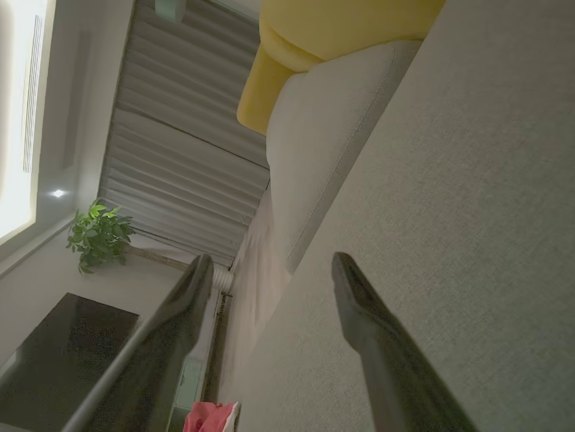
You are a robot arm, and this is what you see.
Query: The surface at column 202, row 171 or the surface at column 70, row 38: which one is nearer the camera?
[A] the surface at column 202, row 171
[B] the surface at column 70, row 38
Result: B
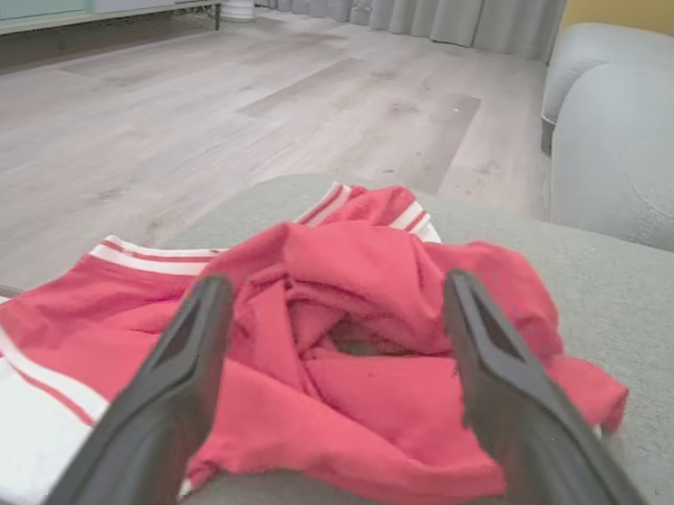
Query: The surface at column 122, row 9 or the surface at column 393, row 291: which one is nearer the camera?
[A] the surface at column 393, row 291
[B] the surface at column 122, row 9
Result: A
